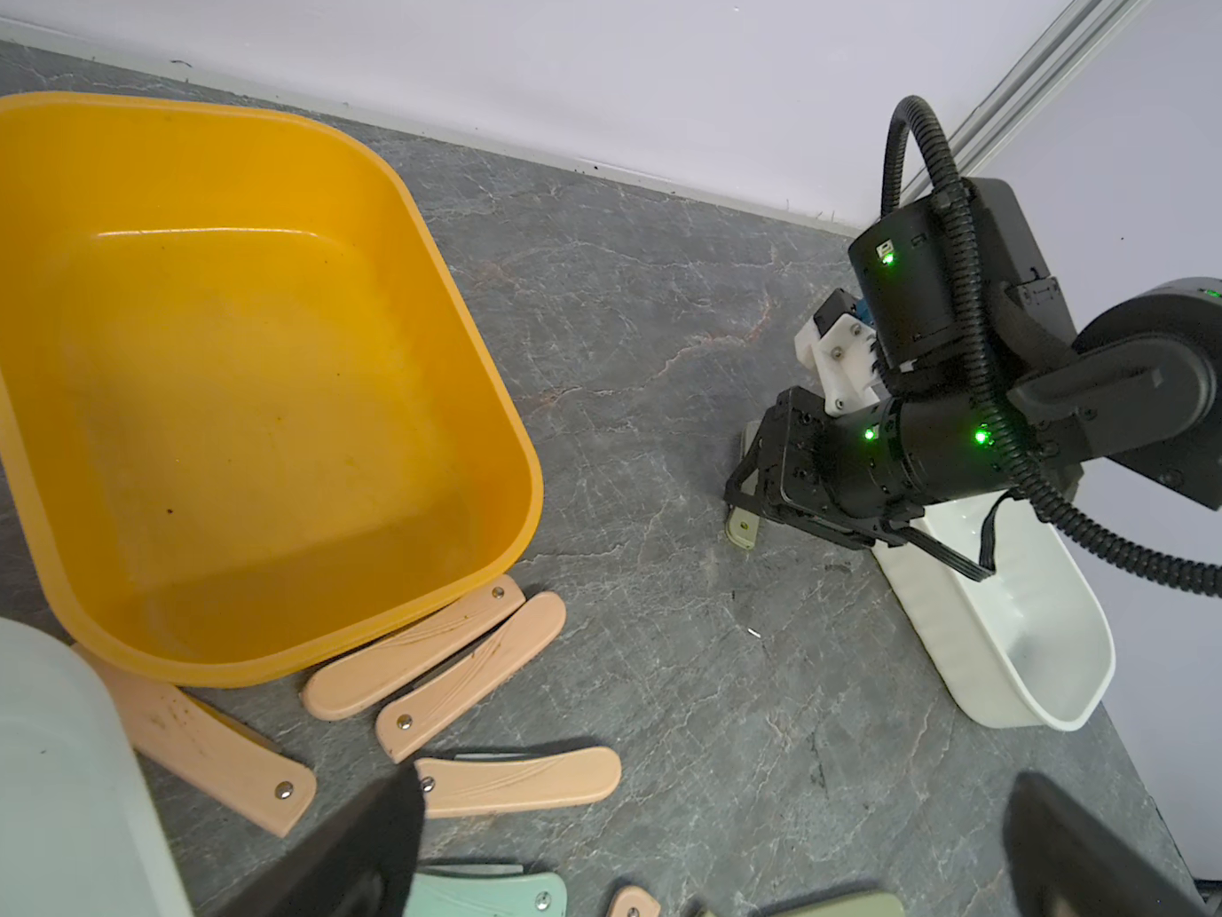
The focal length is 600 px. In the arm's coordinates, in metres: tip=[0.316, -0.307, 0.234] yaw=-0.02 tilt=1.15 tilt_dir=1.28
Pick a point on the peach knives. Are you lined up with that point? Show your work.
Peach knives: pixel (470, 660)
Going straight down, the gripper lands at: (427, 876)
Offset right in the picture ~ -0.002 m
Offset up in the picture ~ 0.081 m
Picture right, in the arm's axes = (cos(yaw), sin(yaw)) = (cos(-0.02), sin(-0.02)) = (1.000, -0.020)
Picture up, in the arm's axes = (-sin(yaw), cos(yaw)) = (0.020, 1.000)
Move = offset right * picture right + offset up * picture up = -0.002 * (1.000, -0.020) + 0.081 * (0.020, 1.000) = (0.000, 0.081) m
Target = tip + move = (0.316, -0.307) + (0.000, 0.081) = (0.316, -0.226) m
Length of the move = sqrt(0.000**2 + 0.081**2) = 0.081 m
Lined up (within 0.02 m)? 0.081 >= 0.02, so no
